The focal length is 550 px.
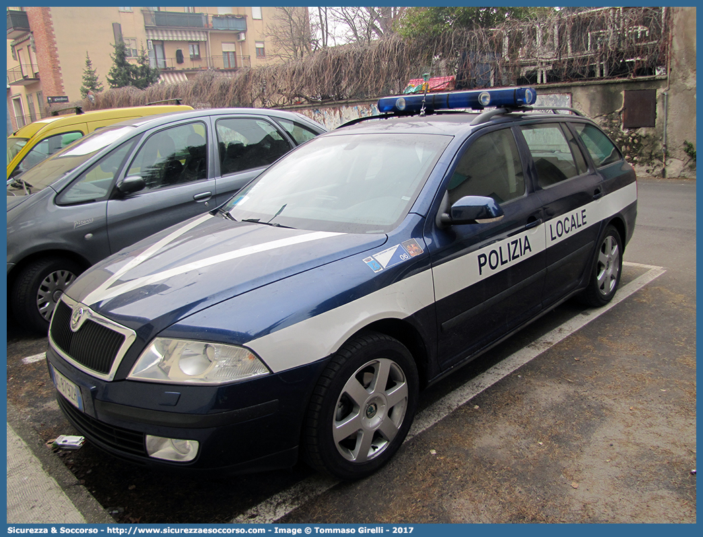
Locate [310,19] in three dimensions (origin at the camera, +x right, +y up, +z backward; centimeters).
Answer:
(-234, 1429, -3133)

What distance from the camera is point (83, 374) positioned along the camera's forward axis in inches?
93.5

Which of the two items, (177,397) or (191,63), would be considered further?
(191,63)

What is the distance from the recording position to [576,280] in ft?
13.6

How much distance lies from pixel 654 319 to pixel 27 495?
14.3 feet

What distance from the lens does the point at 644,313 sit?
4441mm

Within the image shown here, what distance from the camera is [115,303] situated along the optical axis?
8.02 ft

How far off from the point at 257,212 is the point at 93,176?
2.25 meters

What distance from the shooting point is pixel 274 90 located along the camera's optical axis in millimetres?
19609

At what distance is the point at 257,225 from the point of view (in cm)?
317

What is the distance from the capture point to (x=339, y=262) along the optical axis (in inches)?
101

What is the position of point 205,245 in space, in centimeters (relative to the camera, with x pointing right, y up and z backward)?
(-78, 12, -292)

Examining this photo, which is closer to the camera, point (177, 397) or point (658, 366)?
point (177, 397)

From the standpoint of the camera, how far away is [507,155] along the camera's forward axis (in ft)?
11.5

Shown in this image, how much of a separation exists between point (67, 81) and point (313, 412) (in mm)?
55252

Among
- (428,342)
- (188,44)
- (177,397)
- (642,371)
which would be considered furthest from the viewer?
(188,44)

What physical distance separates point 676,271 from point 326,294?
177 inches

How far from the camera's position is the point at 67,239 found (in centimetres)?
452

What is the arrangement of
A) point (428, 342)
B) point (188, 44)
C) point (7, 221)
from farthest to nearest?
1. point (188, 44)
2. point (7, 221)
3. point (428, 342)

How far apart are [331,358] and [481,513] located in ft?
3.05

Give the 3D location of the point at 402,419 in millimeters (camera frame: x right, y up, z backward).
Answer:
(254, -754, -2723)

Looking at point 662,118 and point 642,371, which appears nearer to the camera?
point 642,371

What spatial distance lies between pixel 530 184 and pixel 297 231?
1.65m
